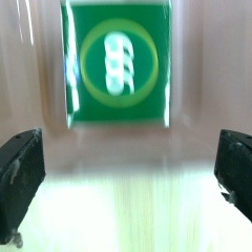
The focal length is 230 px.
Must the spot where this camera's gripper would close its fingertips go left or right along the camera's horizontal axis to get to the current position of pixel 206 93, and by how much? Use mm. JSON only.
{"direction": "right", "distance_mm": 85}

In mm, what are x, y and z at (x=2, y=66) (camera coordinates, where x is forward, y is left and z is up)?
(216, 122, 59)

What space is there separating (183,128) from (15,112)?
179 millimetres

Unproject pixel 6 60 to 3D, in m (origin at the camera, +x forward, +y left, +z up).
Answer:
(0.217, 0.118, 0.065)

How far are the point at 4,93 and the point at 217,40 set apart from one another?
224mm

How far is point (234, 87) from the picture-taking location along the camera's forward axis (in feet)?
0.828

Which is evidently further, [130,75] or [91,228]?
[91,228]

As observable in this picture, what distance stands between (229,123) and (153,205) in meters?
0.125

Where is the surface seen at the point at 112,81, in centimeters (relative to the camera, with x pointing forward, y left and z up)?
(14.9, 0.9, 2.9)

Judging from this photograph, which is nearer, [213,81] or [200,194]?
[213,81]

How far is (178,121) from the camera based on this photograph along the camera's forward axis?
25.2 cm

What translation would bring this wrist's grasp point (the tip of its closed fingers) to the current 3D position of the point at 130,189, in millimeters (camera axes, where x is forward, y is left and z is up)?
(148, -5, -66)

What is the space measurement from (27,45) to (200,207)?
0.855ft

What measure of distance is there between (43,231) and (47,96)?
15.6cm

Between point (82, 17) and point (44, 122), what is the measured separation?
0.423ft

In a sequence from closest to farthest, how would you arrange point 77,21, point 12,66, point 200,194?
point 77,21 < point 12,66 < point 200,194

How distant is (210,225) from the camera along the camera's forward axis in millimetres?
279

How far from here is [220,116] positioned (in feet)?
0.842

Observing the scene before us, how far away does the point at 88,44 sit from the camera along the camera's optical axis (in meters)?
0.143

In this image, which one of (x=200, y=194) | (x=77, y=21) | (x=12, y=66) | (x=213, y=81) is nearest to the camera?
(x=77, y=21)

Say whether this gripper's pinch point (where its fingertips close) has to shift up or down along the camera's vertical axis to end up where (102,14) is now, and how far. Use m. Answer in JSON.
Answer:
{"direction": "up", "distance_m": 0.075}

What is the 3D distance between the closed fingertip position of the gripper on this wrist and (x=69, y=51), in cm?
7.3

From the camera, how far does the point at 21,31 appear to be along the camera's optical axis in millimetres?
216

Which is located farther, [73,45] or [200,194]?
[200,194]

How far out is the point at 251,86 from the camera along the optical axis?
0.254m

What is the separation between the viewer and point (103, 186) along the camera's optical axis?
257mm

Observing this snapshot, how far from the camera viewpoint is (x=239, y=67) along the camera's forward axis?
0.249 m
